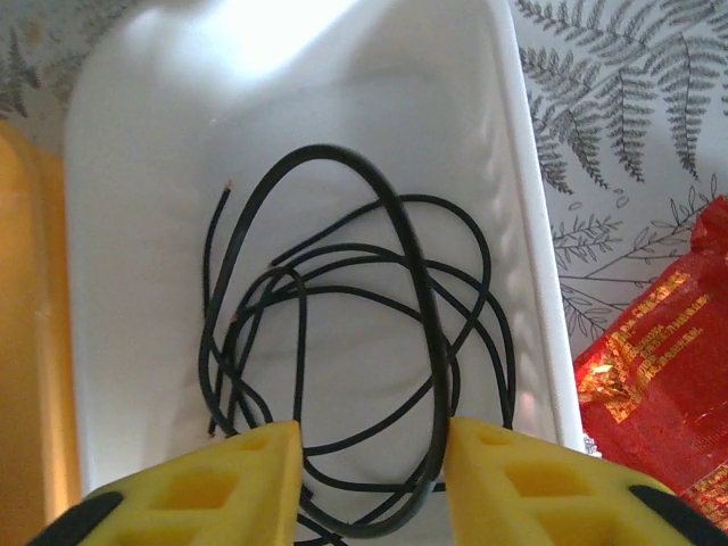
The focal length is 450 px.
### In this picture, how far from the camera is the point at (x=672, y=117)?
16.6cm.

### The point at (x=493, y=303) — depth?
17.5cm.

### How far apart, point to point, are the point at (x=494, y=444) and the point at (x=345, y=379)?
12.3cm.

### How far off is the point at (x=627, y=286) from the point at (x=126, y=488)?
17.1cm.

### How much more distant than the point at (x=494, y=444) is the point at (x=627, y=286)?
9.0cm.

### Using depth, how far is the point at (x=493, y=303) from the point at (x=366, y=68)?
11.6cm.

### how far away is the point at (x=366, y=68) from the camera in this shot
19.7cm.

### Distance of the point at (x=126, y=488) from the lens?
6.6cm.

